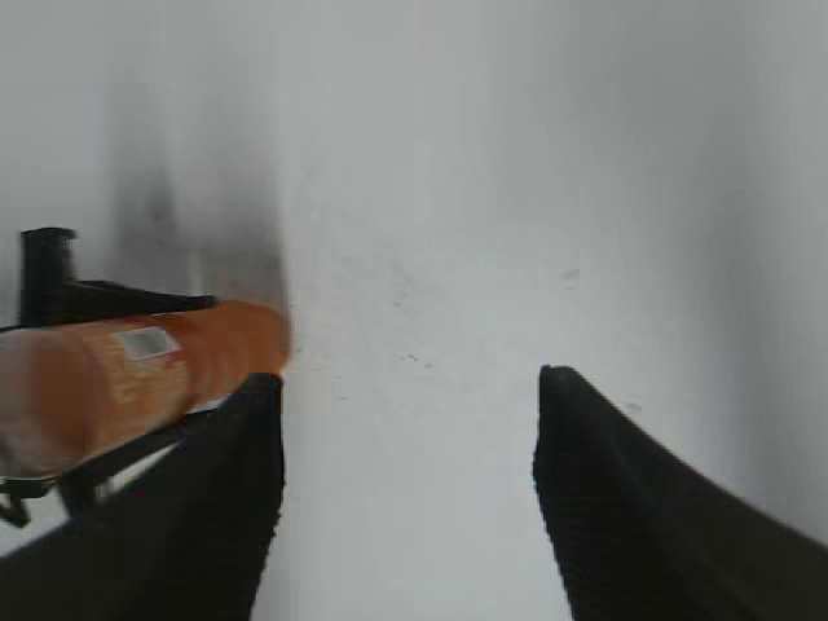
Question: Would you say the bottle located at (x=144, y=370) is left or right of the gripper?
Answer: Left.

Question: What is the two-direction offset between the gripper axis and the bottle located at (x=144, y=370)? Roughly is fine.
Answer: Left: 12 cm, down: 8 cm.

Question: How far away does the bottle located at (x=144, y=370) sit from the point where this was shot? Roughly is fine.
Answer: Roughly 29 cm.

